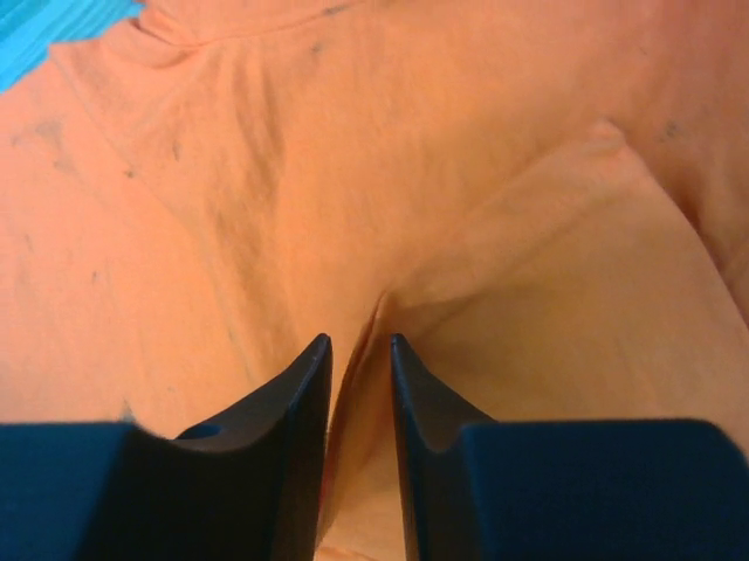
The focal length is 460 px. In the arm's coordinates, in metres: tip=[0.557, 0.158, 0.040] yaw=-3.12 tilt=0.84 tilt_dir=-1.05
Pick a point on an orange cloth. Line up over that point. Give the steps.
Orange cloth: at (506, 184)
Where the gripper would land: (376, 334)
Offset right in the image ≈ 0.042 m
Offset up in the image ≈ 0.049 m
Image right, in the arm's axes = (cos(yaw), sin(yaw)) = (cos(-3.12), sin(-3.12)) = (-1.000, -0.022)
Image up, in the arm's axes = (-sin(yaw), cos(yaw)) = (0.022, -1.000)
Move = offset right · image right + offset up · image up = 0.042 · (-1.000, -0.022) + 0.049 · (0.022, -1.000) = (-0.041, -0.050) m
Target = tip + move = (0.557, 0.158) + (-0.041, -0.050) = (0.516, 0.108) m
Distance to move = √((-0.041)² + (-0.050)²) = 0.065 m
Already lined up (within 0.02 m)? 0.065 ≥ 0.02, so no
